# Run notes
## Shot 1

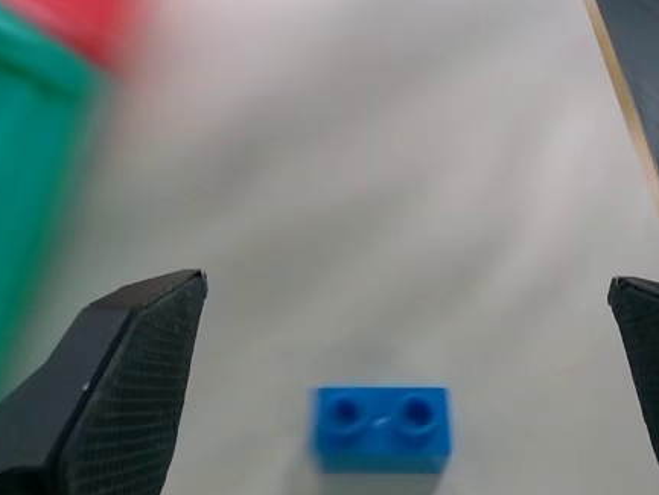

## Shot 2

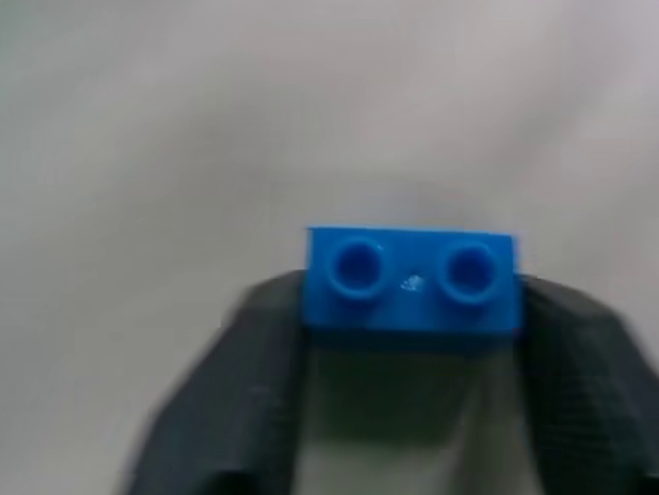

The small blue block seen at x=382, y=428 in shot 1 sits 146 millimetres from the camera.
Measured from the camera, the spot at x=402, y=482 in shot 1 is 153 millimetres away.
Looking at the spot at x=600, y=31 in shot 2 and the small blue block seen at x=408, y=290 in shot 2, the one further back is the spot at x=600, y=31 in shot 2.
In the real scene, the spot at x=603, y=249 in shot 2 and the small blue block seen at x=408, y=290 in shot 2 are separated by 39 millimetres, point to point.
